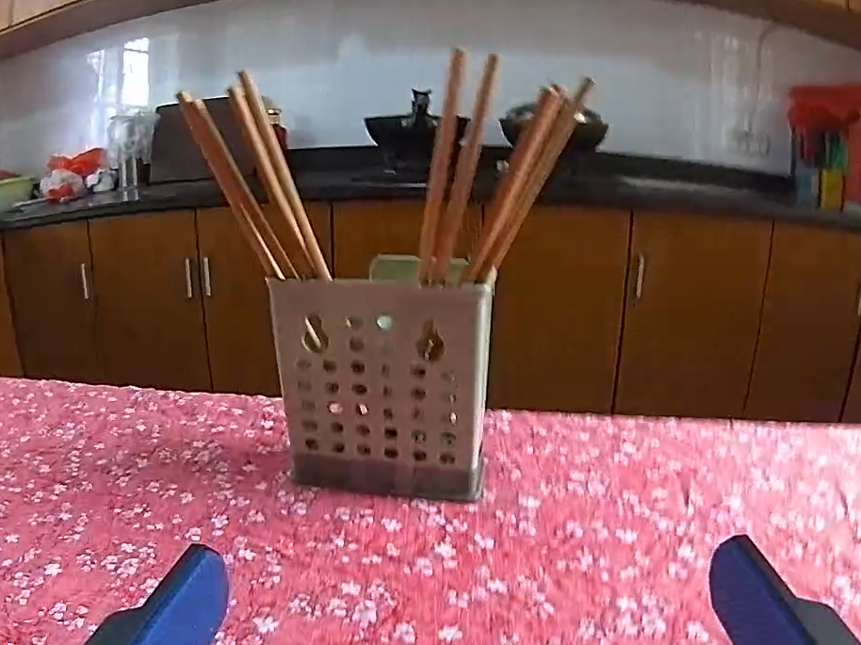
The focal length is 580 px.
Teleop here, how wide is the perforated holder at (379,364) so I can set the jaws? ~12.7 cm
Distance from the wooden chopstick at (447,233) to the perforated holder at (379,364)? ~8.9 cm
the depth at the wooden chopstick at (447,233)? ~29.3 cm
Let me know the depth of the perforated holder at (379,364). ~33.5 cm
